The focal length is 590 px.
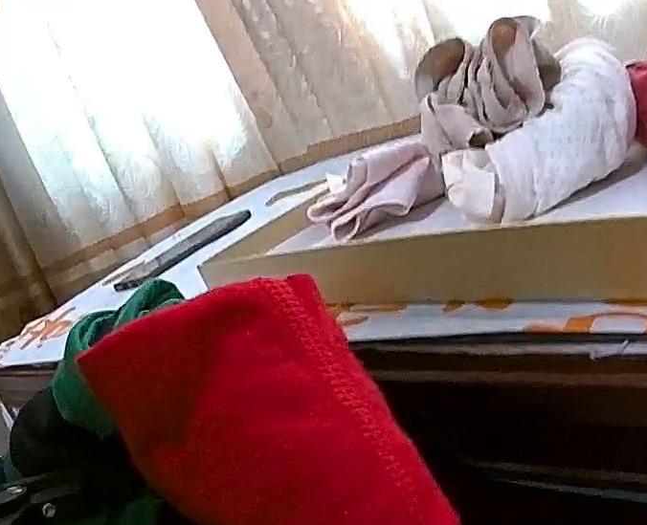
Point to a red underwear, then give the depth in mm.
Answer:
(296,504), 93 mm

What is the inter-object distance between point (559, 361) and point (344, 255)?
4.43 inches

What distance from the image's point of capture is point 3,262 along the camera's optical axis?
1536 millimetres

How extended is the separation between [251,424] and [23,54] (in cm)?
131.8

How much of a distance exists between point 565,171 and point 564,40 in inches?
17.47

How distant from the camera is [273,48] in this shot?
0.846 meters

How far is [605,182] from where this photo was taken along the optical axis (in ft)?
0.983

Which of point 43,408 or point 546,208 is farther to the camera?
point 546,208

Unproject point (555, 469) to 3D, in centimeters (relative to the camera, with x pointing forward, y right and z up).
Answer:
(18.4, 8.1, -6.9)

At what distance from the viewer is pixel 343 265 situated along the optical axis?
257 mm

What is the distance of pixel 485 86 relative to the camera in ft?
0.975

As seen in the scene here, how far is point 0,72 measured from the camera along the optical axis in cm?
122.4

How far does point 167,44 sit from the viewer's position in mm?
931

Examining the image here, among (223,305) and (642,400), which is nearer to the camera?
(223,305)

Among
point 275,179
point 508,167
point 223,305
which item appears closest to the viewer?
point 223,305

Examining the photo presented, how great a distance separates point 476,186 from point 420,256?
0.186 ft

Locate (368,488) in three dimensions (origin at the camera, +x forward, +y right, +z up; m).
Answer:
(0.094, 0.008, -0.038)

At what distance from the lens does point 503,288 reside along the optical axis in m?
0.204
